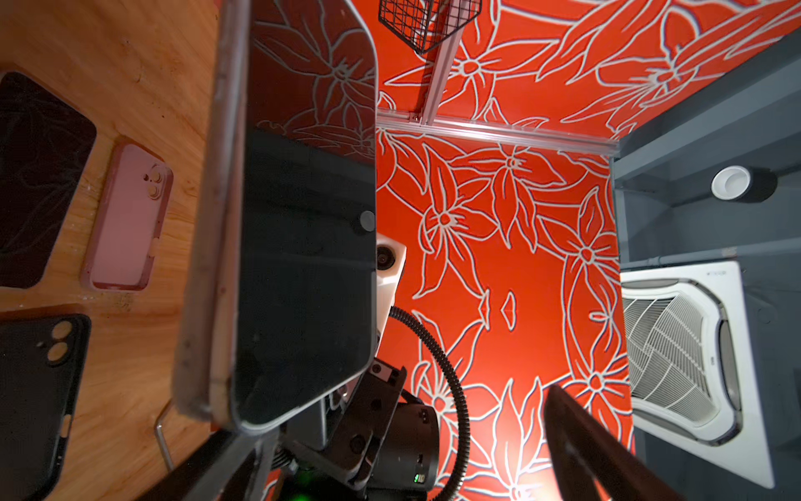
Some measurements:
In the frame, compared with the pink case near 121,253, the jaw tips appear lower.
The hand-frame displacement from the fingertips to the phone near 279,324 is 35 millimeters to the left, 33 millimeters up and 0 millimeters back.
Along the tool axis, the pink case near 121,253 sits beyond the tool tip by 212 millimeters.
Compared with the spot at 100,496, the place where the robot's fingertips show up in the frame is higher.
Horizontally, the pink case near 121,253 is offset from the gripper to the left.
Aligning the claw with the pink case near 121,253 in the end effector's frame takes 311 millimeters to the left and 62 millimeters down.
